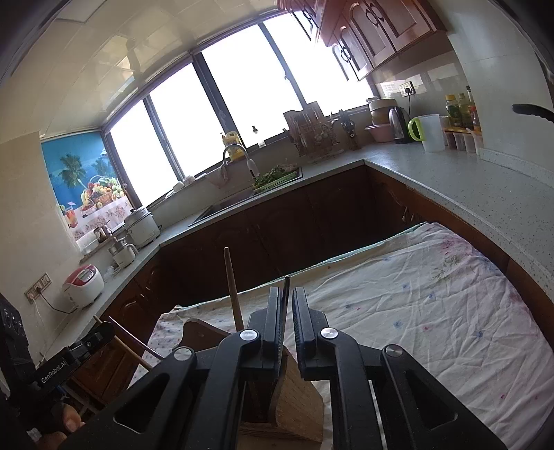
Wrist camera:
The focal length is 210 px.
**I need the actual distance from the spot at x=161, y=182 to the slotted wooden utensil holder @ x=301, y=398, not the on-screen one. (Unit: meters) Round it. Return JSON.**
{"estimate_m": 2.3}

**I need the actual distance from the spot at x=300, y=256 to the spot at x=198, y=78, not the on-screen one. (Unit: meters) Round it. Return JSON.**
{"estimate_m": 1.8}

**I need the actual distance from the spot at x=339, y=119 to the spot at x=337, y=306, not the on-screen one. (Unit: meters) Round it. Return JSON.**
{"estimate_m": 1.3}

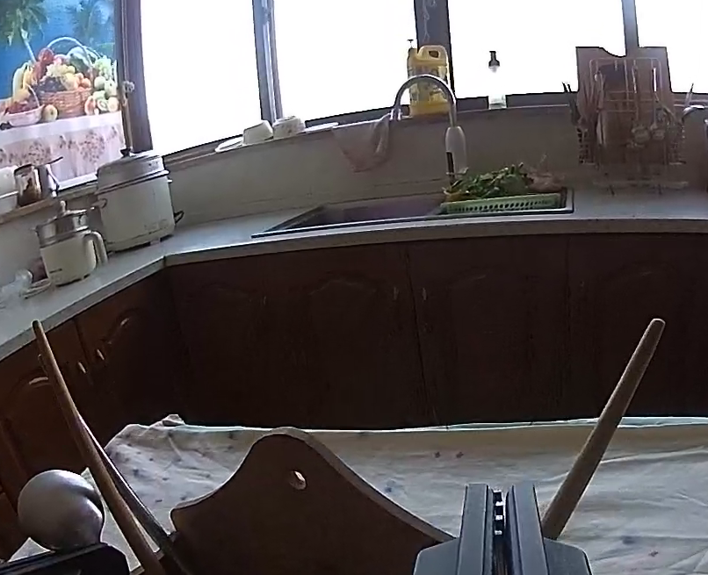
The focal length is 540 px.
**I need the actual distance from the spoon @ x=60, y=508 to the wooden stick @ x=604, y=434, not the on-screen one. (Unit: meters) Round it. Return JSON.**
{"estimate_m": 0.2}

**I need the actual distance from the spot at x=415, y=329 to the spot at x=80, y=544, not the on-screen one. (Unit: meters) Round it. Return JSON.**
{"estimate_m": 1.1}

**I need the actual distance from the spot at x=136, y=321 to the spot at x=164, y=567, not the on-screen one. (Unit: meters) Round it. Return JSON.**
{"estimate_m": 1.3}

